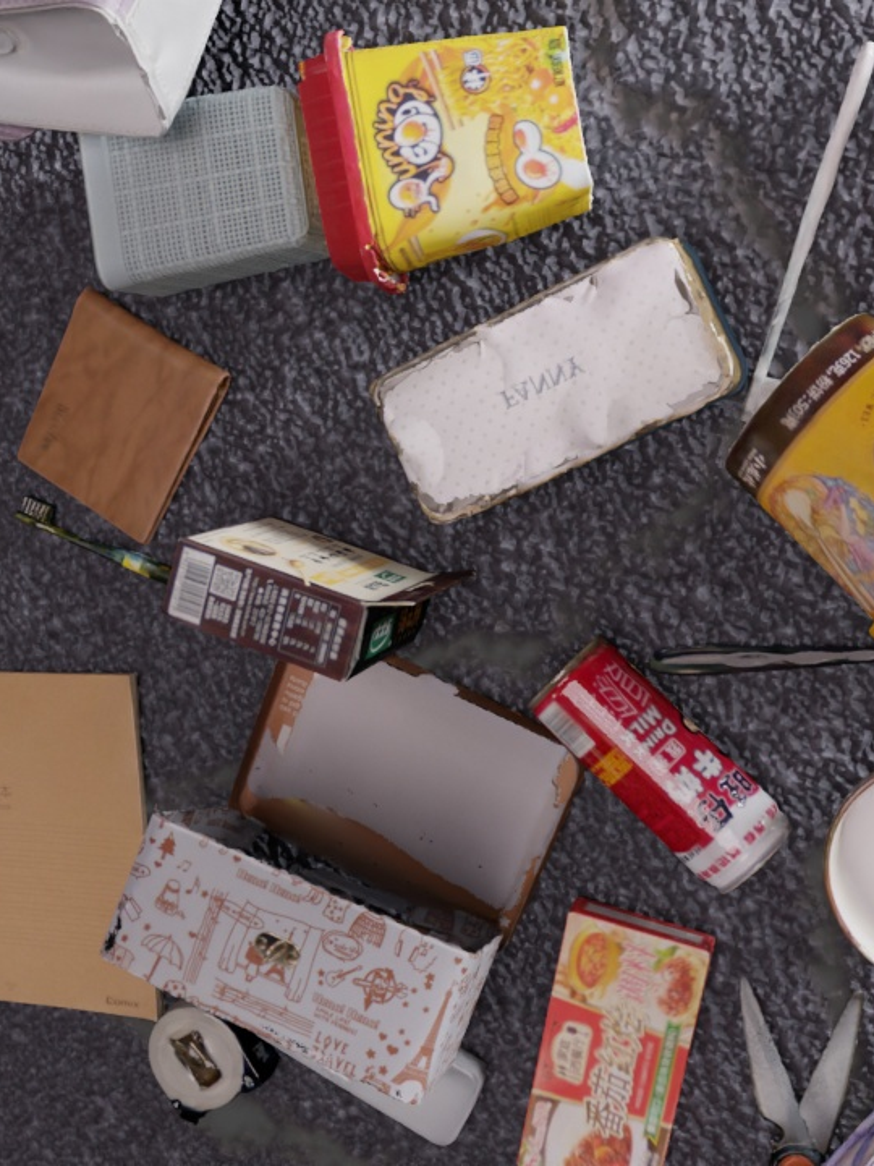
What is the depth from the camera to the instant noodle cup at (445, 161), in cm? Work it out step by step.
Edge pixels: (310, 163), (588, 164)
True span parallel to the image plane: about 13.4 cm
Span in pixels = sqrt((588 - 310)^2 + (164 - 163)^2) = 278 px
Focal length: about 1490 px
Depth = focal length * true span / span in pixels = 1490 * 13.4 / 278 = 71.8 cm
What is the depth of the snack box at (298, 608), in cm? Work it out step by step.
Edge pixels: (173, 560), (420, 630)
True span parallel to the image plane: about 13.1 cm
Span in pixels = sqrt((420 - 173)^2 + (630 - 560)^2) = 257 px
Depth = focal length * true span / span in pixels = 1490 * 13.1 / 257 = 75.9 cm
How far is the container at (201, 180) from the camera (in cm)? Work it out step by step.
Edge pixels: (88, 215), (312, 173)
True span parallel to the image plane: about 11.7 cm
Span in pixels = sqrt((312 - 88)^2 + (215 - 173)^2) = 228 px
Depth = focal length * true span / span in pixels = 1490 * 11.7 / 228 = 76.5 cm
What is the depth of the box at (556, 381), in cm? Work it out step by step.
Edge pixels: (399, 462), (714, 305)
True span parallel to the image plane: about 17.3 cm
Span in pixels = sqrt((714 - 399)^2 + (462 - 305)^2) = 352 px
Depth = focal length * true span / span in pixels = 1490 * 17.3 / 352 = 73.2 cm
